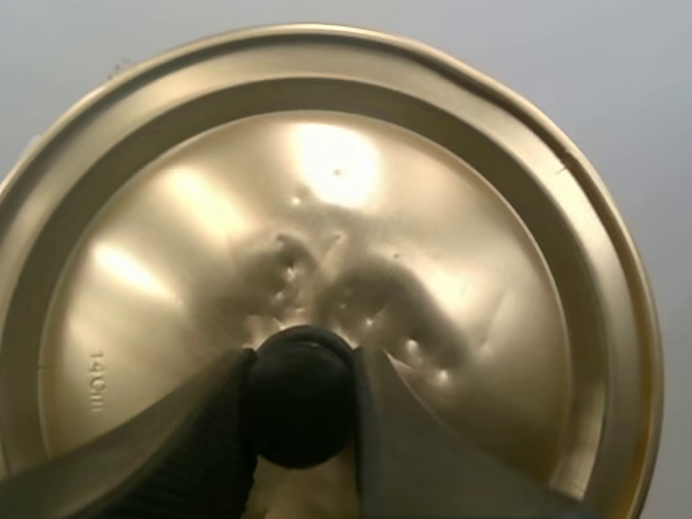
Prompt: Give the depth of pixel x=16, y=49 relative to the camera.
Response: 31.7 centimeters.

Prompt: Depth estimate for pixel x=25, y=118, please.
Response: 32.5 centimeters.

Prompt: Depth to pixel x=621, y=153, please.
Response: 44.7 centimeters.

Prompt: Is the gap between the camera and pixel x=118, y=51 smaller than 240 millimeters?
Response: No.

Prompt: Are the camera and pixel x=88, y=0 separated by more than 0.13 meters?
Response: Yes.

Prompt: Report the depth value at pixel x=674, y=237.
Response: 47.7 centimeters.

